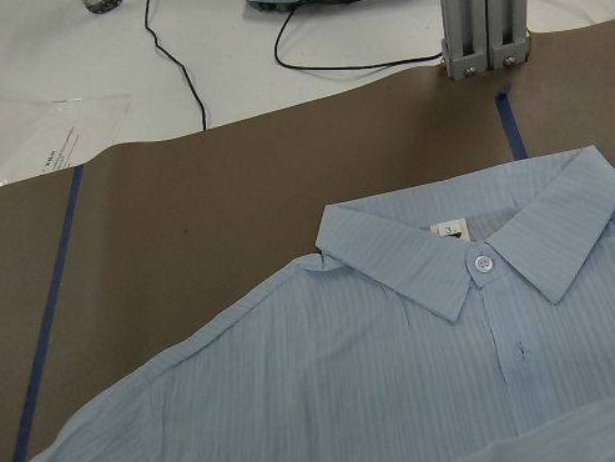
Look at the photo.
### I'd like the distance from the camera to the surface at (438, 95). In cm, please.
roughly 49.5 cm

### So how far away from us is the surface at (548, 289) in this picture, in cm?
roughly 36.9 cm

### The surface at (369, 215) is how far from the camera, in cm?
roughly 44.0 cm

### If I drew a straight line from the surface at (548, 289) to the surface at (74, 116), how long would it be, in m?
roughly 0.685 m

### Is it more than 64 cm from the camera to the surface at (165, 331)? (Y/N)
N

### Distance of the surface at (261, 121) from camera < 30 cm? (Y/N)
N

